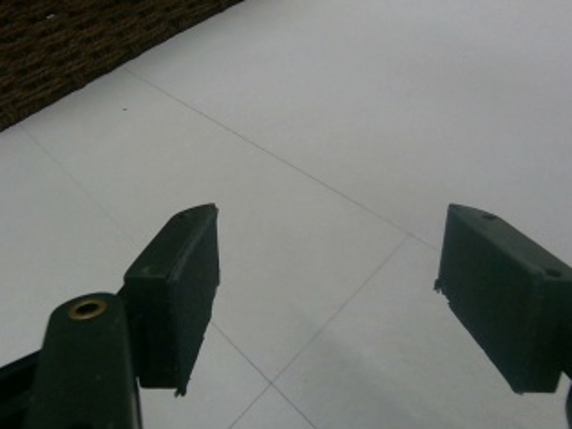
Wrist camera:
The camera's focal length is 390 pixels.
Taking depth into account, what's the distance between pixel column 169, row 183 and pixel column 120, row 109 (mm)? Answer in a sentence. The distance is about 99 mm.
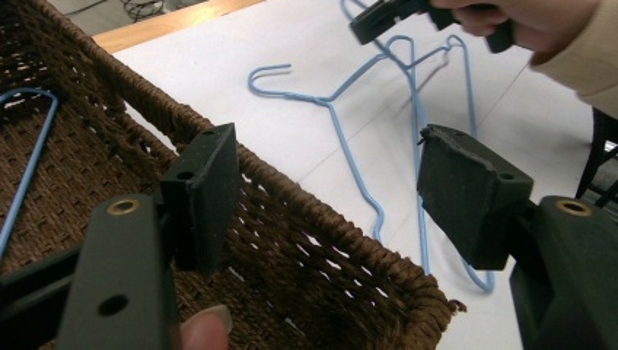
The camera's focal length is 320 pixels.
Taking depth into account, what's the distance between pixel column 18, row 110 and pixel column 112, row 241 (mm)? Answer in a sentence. The distance is about 338 mm.
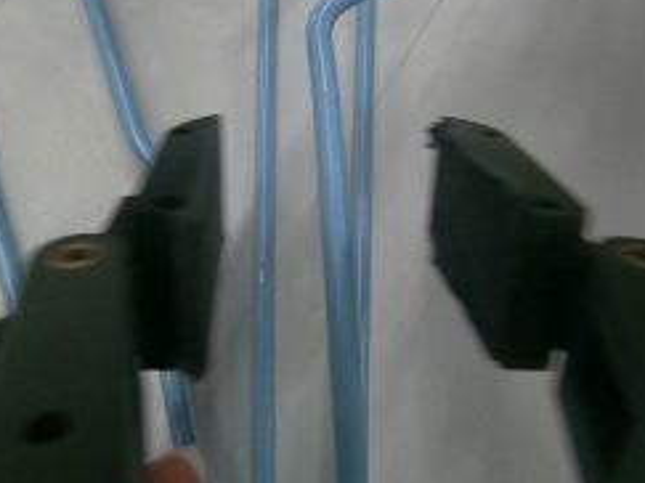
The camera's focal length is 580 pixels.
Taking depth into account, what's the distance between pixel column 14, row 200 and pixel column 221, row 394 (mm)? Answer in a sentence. The distance is about 62 mm.
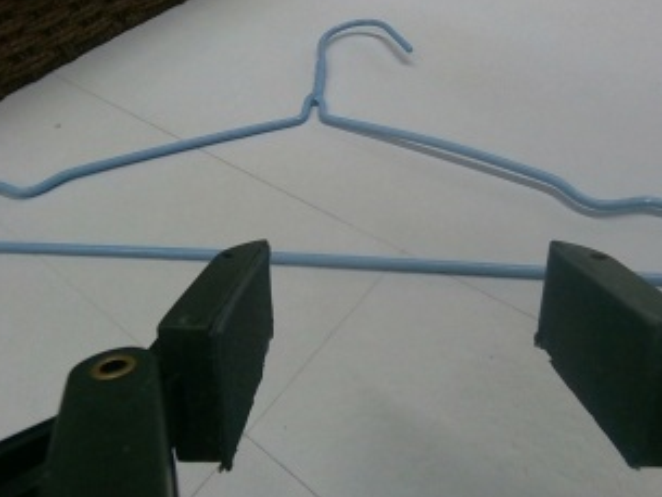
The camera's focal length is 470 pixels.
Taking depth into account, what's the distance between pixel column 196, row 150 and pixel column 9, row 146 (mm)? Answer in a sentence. The distance is about 114 mm.
